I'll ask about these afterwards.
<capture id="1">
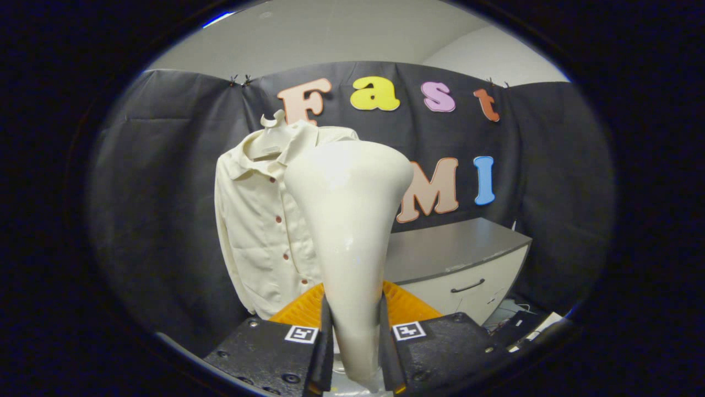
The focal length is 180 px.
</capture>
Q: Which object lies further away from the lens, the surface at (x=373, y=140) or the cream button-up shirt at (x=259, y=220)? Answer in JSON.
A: {"result": "surface at (x=373, y=140)"}
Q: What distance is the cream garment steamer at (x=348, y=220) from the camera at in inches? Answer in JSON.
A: {"result_in": 4.0}
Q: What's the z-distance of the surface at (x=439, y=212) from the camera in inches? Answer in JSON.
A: {"result_in": 29.1}
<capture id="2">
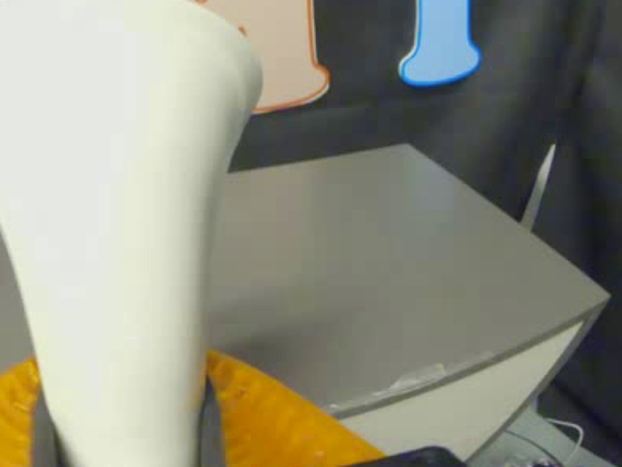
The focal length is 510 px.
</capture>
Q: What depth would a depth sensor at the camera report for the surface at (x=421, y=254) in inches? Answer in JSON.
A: {"result_in": 17.2}
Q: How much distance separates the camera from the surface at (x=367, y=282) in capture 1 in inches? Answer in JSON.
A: {"result_in": 3.8}
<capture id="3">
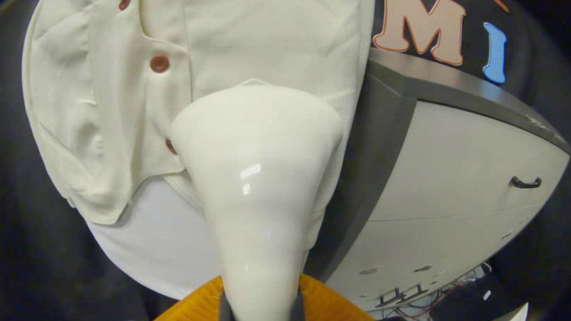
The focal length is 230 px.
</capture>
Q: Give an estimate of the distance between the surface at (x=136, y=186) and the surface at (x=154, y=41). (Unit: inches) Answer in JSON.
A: {"result_in": 5.7}
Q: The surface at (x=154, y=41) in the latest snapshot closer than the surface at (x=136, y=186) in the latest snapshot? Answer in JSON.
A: {"result": true}
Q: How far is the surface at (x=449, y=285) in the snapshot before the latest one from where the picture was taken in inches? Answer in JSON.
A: {"result_in": 15.7}
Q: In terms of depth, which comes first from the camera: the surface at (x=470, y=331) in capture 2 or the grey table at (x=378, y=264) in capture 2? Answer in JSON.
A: {"result": "surface at (x=470, y=331) in capture 2"}
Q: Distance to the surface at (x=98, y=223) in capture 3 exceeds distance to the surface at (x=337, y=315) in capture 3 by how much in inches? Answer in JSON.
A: {"result_in": 4.7}
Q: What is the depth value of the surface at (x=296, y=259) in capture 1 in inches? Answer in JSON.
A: {"result_in": 14.7}
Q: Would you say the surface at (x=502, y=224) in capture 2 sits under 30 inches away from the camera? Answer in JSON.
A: {"result": true}
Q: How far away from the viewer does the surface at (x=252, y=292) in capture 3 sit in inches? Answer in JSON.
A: {"result_in": 3.5}
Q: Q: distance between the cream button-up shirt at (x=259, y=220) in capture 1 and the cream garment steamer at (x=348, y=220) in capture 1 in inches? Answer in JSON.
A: {"result_in": 13.8}
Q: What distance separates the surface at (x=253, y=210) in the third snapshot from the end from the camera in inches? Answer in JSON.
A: {"result_in": 14.4}
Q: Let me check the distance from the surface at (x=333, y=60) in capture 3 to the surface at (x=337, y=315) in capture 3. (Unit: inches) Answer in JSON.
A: {"result_in": 6.6}
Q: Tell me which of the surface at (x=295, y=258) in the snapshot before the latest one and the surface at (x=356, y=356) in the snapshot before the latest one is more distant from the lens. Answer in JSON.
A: {"result": "surface at (x=295, y=258) in the snapshot before the latest one"}
